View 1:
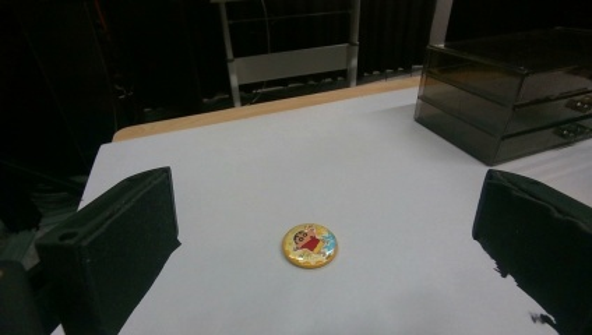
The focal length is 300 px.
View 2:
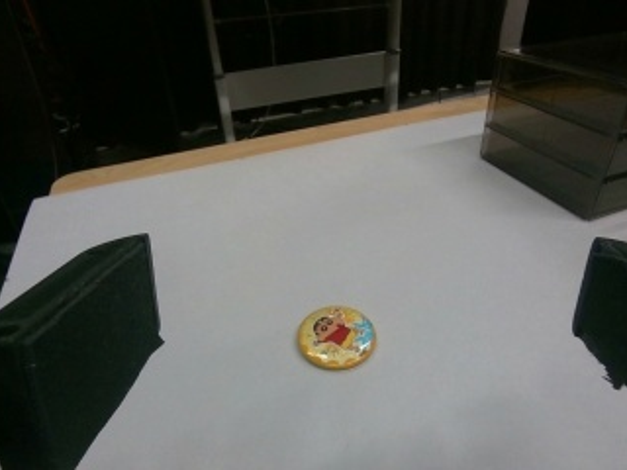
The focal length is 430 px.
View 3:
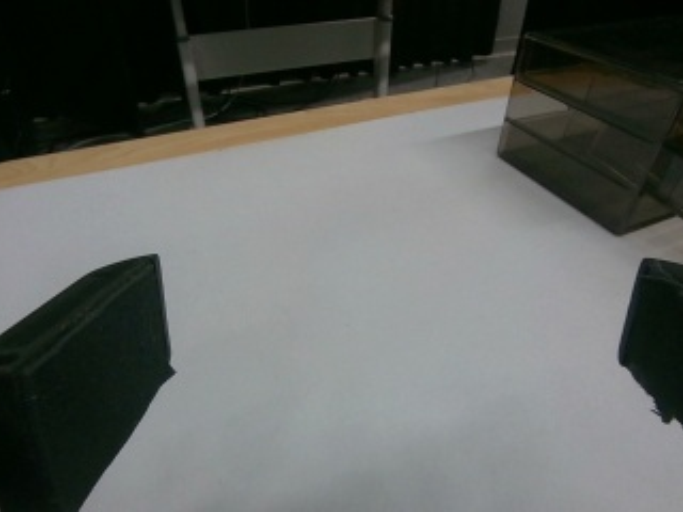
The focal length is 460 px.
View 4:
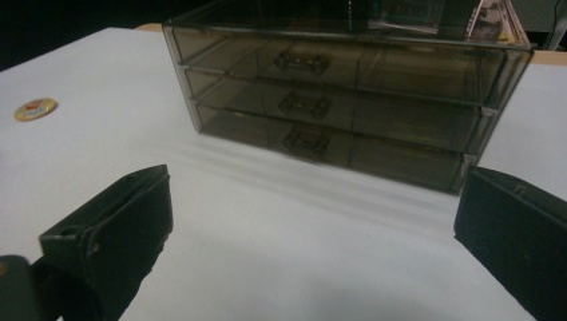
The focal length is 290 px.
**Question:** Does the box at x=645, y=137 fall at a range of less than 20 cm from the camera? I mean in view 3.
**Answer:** No

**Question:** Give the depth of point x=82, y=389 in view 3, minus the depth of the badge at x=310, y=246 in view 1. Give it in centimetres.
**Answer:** -17.6 cm

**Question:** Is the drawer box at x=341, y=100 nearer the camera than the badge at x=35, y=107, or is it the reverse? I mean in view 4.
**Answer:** The drawer box

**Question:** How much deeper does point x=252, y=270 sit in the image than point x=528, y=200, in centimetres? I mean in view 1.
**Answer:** 16.0 cm

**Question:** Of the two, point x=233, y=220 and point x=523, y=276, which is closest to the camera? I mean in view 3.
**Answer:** Point x=523, y=276

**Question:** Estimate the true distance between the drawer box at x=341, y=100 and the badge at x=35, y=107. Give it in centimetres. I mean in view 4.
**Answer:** 37.1 cm

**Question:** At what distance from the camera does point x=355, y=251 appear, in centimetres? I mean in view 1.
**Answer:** 24.0 cm

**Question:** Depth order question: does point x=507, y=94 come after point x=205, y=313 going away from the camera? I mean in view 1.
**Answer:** Yes

